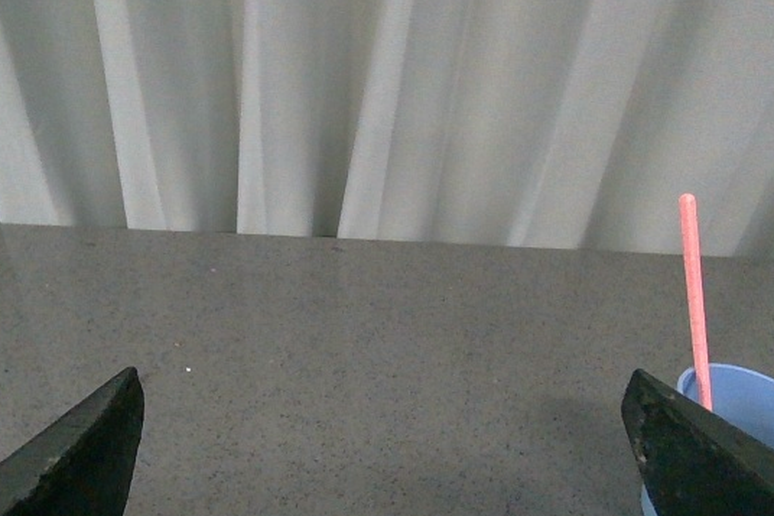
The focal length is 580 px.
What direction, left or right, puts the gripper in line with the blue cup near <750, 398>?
Right
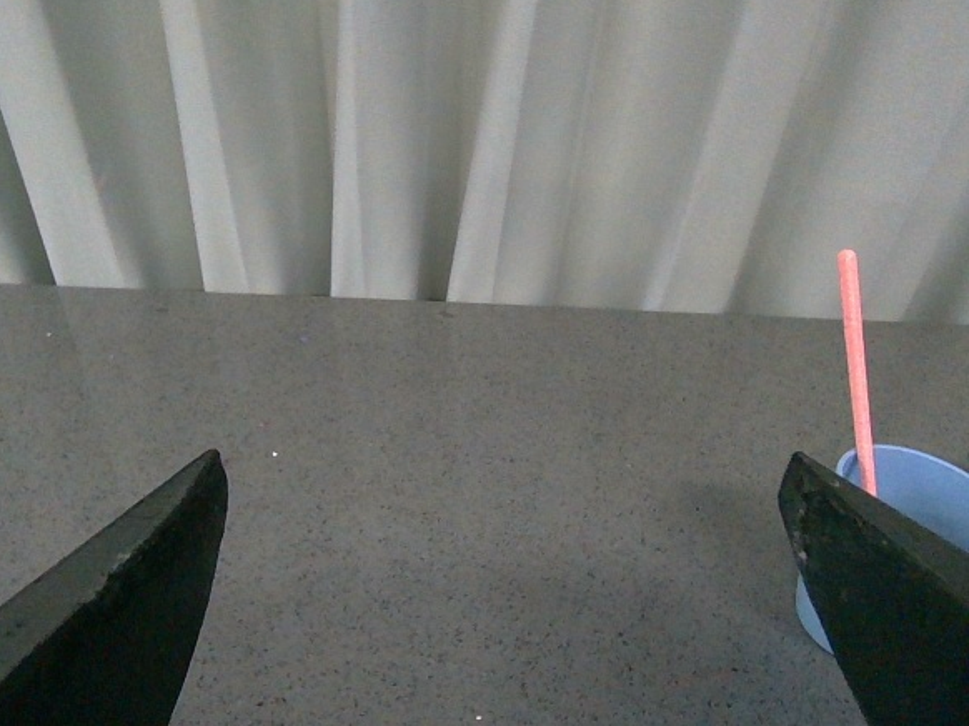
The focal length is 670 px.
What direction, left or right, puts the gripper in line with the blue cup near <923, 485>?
Right
